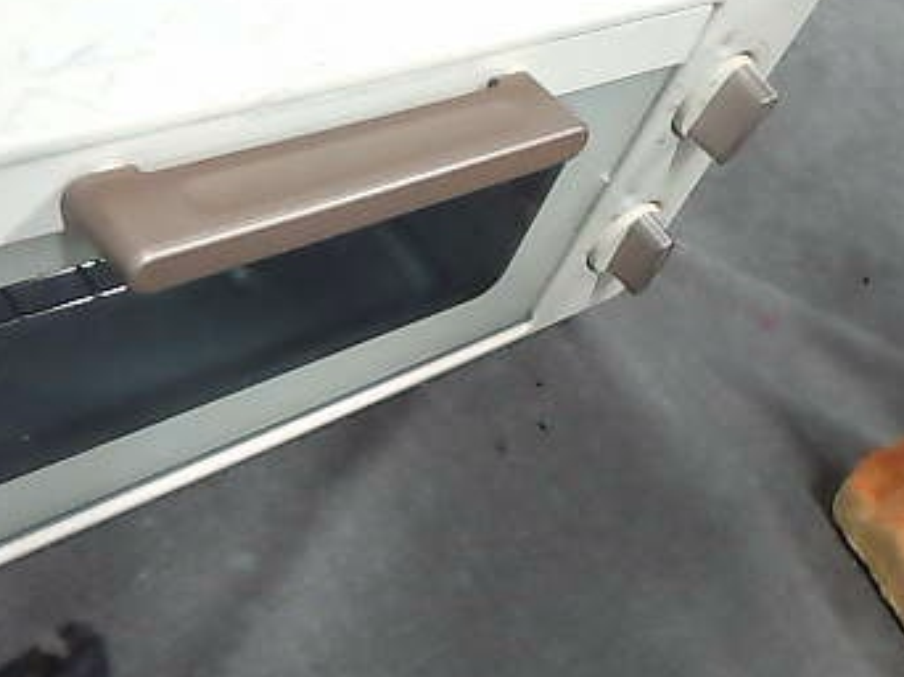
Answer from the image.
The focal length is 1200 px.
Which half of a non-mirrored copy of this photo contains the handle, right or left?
left
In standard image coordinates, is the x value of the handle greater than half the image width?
no
